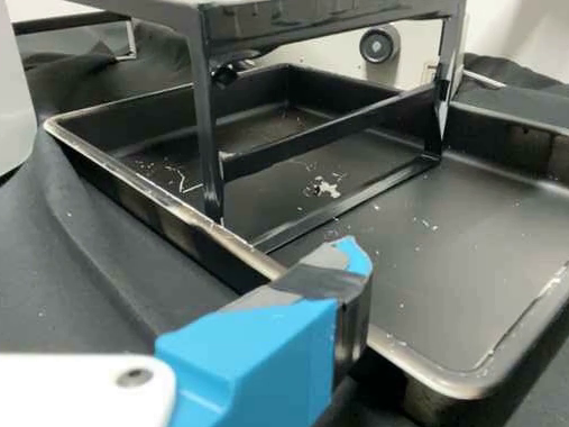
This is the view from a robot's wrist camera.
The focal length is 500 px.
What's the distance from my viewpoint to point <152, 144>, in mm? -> 443 millimeters.
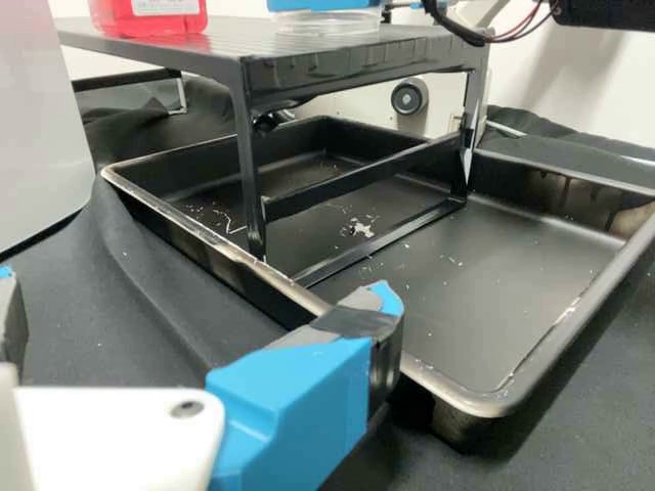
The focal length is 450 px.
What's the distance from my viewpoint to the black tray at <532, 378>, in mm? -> 178 millimeters.
